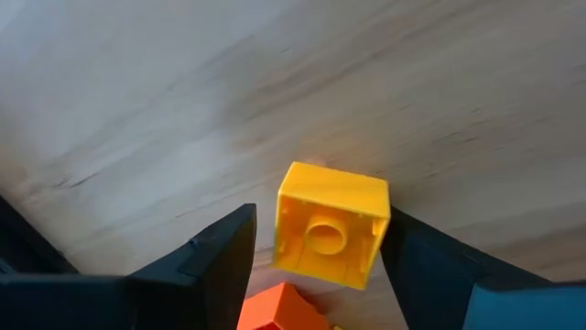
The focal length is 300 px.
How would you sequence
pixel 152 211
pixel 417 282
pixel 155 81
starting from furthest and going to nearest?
pixel 152 211 → pixel 155 81 → pixel 417 282

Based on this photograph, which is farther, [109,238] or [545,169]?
[109,238]

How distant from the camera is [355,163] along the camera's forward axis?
0.322ft

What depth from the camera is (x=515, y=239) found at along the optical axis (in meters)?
0.098

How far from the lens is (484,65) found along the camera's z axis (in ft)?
0.248

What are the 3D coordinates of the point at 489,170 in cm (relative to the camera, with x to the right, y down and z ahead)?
(5.9, 0.1, 8.9)

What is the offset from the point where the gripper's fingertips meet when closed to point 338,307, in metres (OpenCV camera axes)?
(0.010, 0.045, 0.027)

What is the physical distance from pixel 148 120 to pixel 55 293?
87 millimetres

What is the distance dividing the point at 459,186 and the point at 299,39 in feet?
0.218

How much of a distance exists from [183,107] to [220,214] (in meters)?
0.047

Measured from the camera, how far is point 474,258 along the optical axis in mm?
68

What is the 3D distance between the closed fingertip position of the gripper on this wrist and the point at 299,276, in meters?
0.038

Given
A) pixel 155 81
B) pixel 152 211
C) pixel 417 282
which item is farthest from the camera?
pixel 152 211

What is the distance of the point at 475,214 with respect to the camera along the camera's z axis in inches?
3.81

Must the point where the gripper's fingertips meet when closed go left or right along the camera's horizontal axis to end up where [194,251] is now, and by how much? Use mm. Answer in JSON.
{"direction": "left", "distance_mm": 33}

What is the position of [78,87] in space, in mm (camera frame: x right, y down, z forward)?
(-82, -30, 111)

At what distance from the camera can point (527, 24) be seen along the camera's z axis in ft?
0.228

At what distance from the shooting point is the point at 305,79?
89 mm

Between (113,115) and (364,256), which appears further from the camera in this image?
(113,115)

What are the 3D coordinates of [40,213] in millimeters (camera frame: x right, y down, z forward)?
(-137, 24, 158)

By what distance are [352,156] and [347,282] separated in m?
0.041

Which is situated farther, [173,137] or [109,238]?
[109,238]

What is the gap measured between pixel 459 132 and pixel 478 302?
47 millimetres

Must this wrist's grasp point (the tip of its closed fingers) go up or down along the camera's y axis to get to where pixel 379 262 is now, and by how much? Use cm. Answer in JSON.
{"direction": "down", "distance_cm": 1.8}

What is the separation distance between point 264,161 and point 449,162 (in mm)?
61

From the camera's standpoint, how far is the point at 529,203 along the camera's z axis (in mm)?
91

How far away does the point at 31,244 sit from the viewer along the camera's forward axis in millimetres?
163
